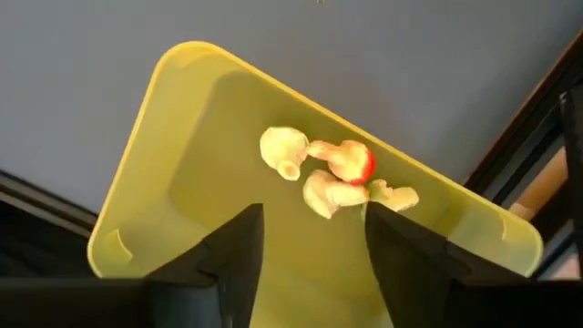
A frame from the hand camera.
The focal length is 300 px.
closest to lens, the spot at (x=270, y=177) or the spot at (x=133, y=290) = The spot at (x=133, y=290).
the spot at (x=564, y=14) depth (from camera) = 6.4 inches.
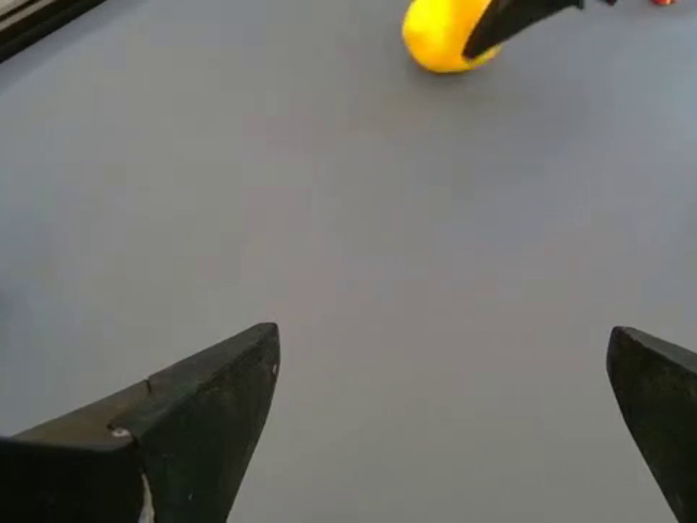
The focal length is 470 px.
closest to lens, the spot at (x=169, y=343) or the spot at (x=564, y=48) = The spot at (x=169, y=343).
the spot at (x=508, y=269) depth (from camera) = 12.2 inches.
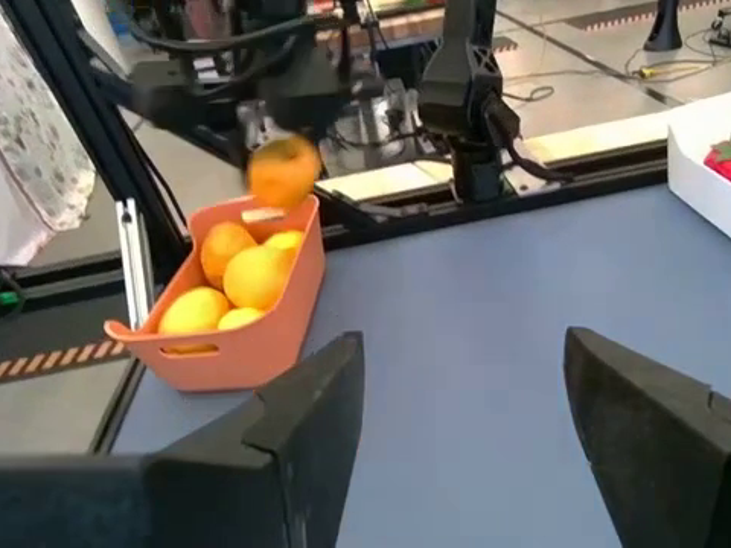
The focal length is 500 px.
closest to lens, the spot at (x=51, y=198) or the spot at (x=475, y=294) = The spot at (x=475, y=294).
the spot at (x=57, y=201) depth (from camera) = 117.5 inches.
